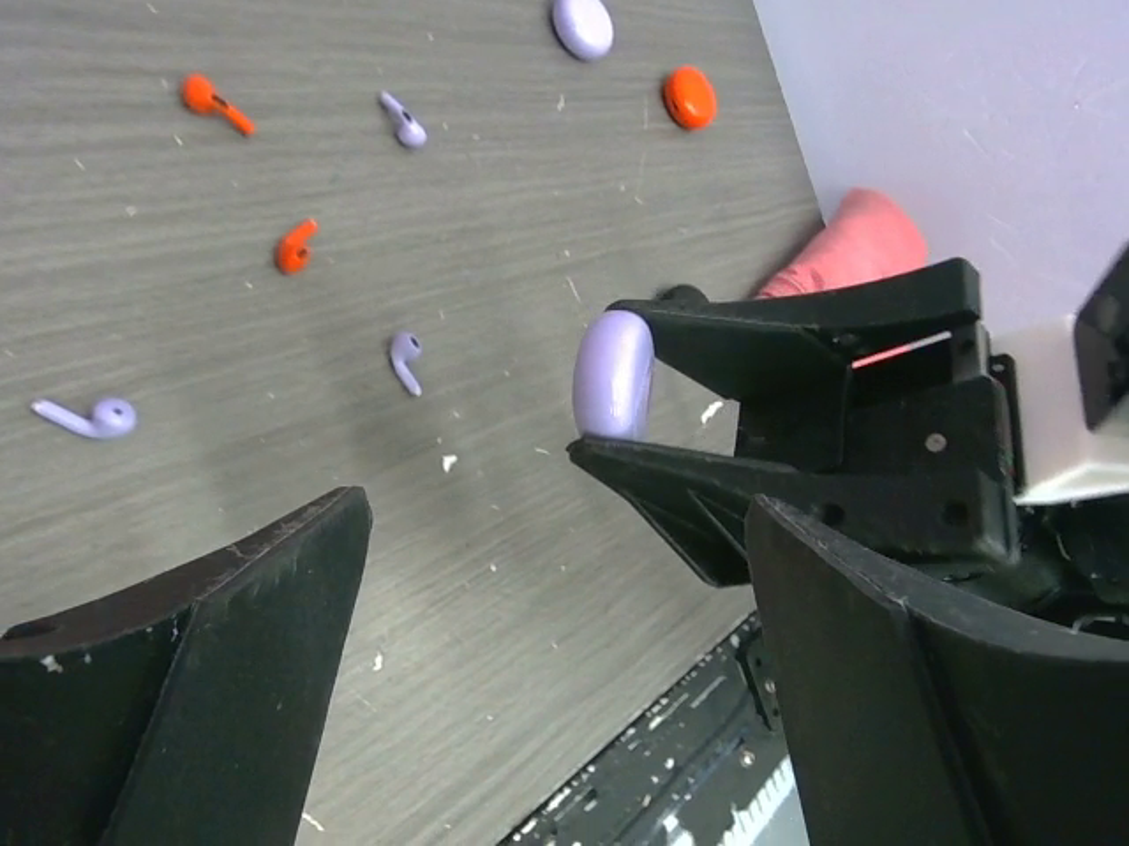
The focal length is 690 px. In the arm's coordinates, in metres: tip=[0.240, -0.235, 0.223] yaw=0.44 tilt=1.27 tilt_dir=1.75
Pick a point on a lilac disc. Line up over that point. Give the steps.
Lilac disc: at (613, 371)
Spot straight below the gripper: (257, 566)
Gap right in the picture ≈ 0.046 m
Gap up in the picture ≈ 0.051 m
Picture right, in the arm's axes = (cos(yaw), sin(yaw)) = (cos(0.44), sin(0.44)) = (0.905, 0.426)
Picture up, in the arm's axes = (-sin(yaw), cos(yaw)) = (-0.426, 0.905)
Move = gap right × picture right + gap up × picture up = 0.046 × (0.905, 0.426) + 0.051 × (-0.426, 0.905) = (0.020, 0.066) m
New position = tip + move = (0.240, -0.235) + (0.020, 0.066) = (0.260, -0.169) m
Distance to move = √(0.020² + 0.066²) = 0.069 m
Lined up before the move (within 0.02 m)? 0.069 ≥ 0.02, so no
